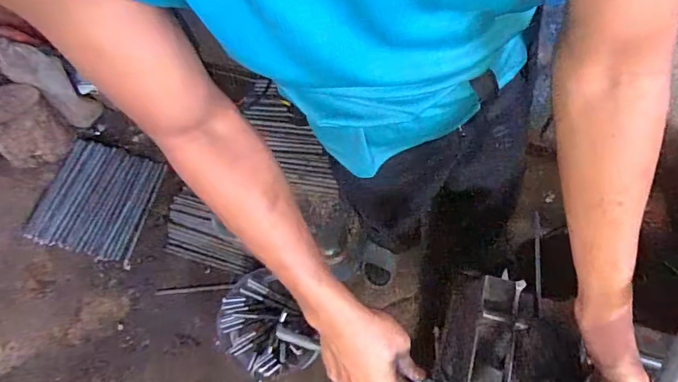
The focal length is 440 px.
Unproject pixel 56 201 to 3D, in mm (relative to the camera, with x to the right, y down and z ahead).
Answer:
(-850, 28, 1405)

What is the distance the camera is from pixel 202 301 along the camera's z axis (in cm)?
152.1

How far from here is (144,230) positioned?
1.456 meters

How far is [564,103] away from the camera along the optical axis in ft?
1.114

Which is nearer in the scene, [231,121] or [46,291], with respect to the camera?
[231,121]

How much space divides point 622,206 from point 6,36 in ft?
5.428

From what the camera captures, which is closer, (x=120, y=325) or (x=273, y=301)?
(x=273, y=301)

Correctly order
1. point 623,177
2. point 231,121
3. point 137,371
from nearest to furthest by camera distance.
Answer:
1. point 623,177
2. point 231,121
3. point 137,371

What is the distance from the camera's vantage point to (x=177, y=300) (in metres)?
1.475

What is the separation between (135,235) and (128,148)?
29.7 centimetres

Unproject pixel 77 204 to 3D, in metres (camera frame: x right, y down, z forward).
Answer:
(-0.797, 0.036, 1.420)

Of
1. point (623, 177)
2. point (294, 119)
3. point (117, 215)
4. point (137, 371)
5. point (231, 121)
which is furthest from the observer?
point (117, 215)

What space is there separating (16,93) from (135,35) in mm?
1380

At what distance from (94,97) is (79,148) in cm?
18.3

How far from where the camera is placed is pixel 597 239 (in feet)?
1.211

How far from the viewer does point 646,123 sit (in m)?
0.306

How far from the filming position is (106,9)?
28.5 centimetres

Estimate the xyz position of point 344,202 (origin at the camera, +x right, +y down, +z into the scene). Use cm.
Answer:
(1.7, 2.5, 99.4)

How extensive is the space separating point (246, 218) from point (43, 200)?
4.155 ft

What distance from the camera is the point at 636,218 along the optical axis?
34.9 centimetres

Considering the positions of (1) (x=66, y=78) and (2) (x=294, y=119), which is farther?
(1) (x=66, y=78)

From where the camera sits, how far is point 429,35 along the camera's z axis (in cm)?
34.1

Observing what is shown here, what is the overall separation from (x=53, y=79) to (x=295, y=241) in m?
1.334
